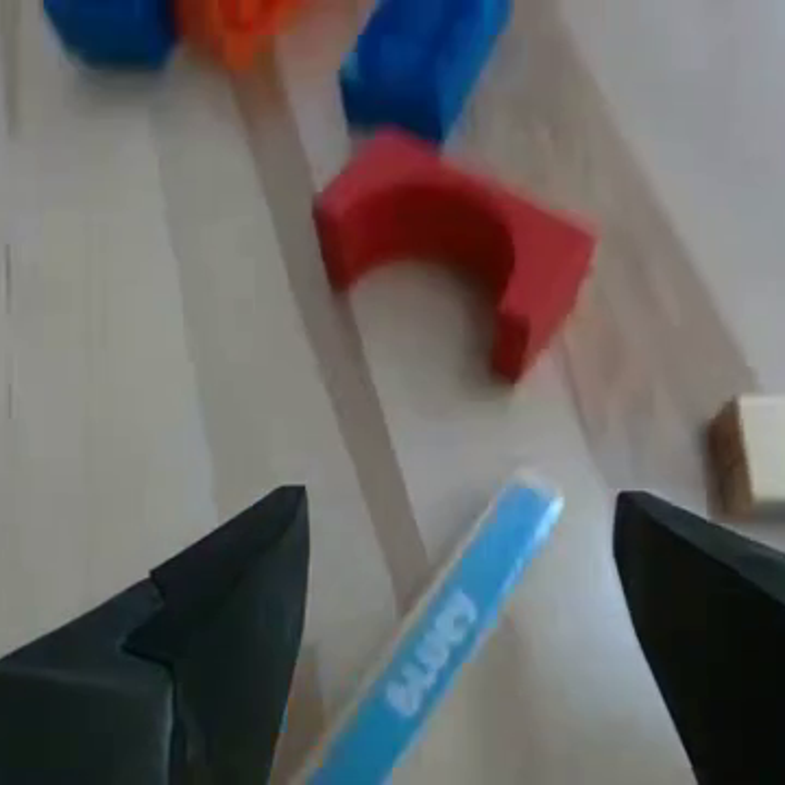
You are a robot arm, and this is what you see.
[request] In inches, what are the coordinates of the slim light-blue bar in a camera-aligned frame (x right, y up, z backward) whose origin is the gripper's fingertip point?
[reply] (-0.1, -0.8, -0.6)
